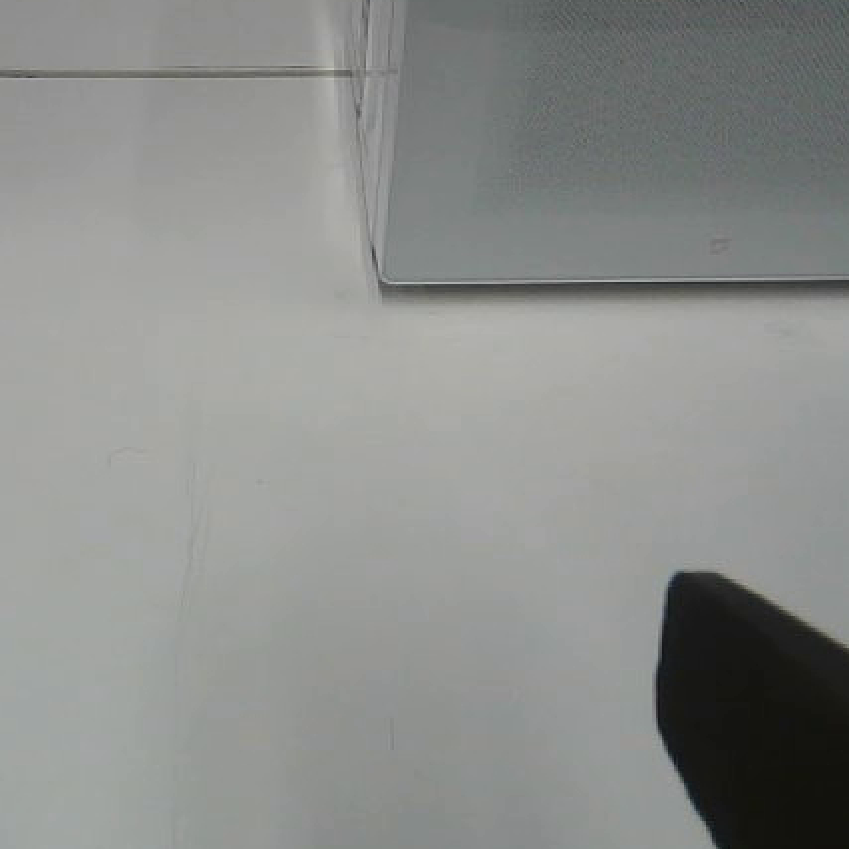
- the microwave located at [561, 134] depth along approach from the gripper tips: 384 millimeters.
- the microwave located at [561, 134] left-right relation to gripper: Right.
